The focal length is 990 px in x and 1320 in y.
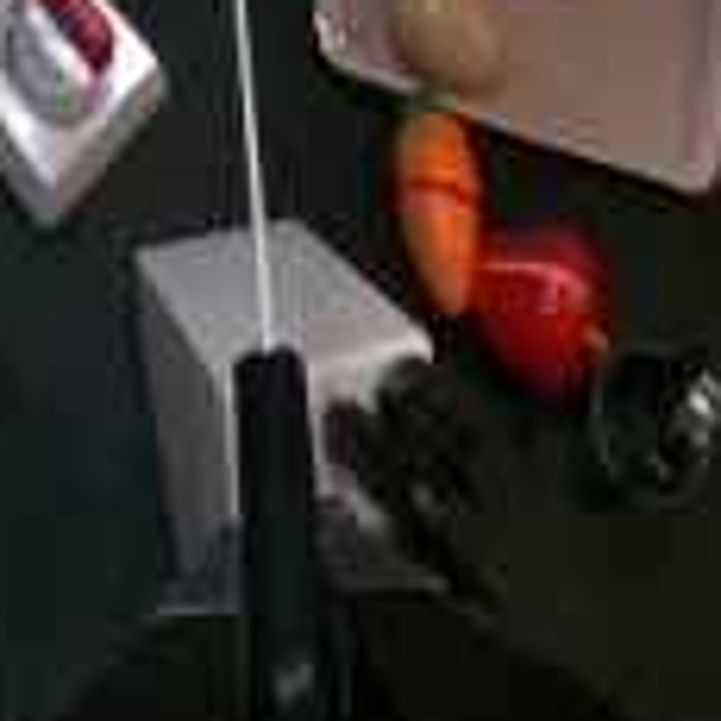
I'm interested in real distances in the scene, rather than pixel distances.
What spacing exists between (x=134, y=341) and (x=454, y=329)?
14.9cm

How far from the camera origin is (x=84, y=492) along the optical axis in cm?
40.2

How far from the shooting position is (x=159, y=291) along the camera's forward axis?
0.37m

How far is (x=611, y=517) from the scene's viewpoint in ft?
1.57

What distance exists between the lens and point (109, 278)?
0.42 m

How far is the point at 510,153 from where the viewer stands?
50.0 centimetres

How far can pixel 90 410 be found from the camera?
1.341ft

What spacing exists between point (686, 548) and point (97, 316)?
29.1cm

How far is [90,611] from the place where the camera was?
39.5 centimetres

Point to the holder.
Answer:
(322, 297)

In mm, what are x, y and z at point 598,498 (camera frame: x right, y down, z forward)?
(111, 49, 473)

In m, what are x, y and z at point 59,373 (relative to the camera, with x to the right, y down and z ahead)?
(-0.128, 0.004, 0.408)

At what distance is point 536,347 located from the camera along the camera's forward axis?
44.9cm

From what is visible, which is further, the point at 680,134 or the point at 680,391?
the point at 680,134

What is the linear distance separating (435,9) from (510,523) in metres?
0.18

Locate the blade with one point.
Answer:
(260, 210)

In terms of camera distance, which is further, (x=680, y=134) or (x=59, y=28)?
(x=680, y=134)

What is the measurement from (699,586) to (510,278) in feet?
0.49
